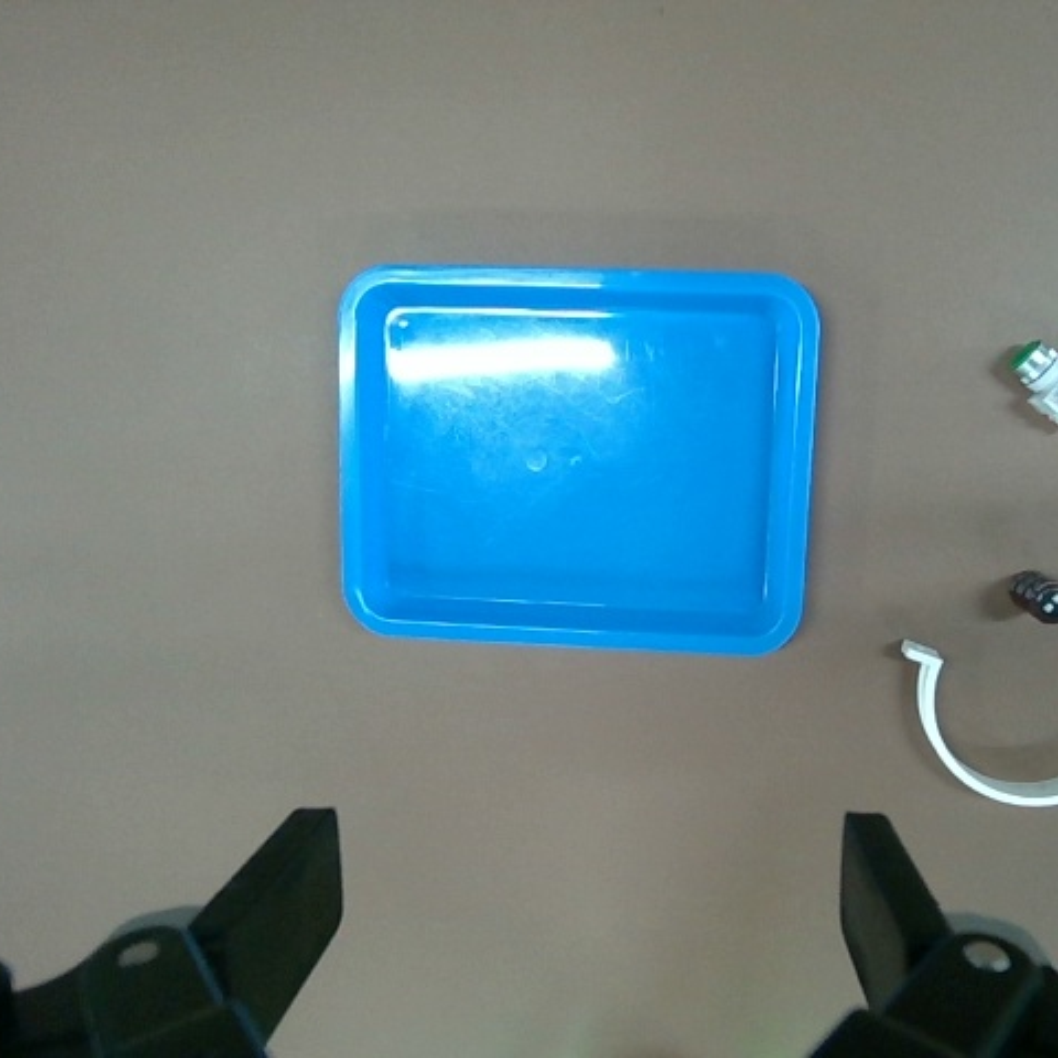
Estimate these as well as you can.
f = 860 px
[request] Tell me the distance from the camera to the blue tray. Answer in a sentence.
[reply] The depth of the blue tray is 62.8 cm.
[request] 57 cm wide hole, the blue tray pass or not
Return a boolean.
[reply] True
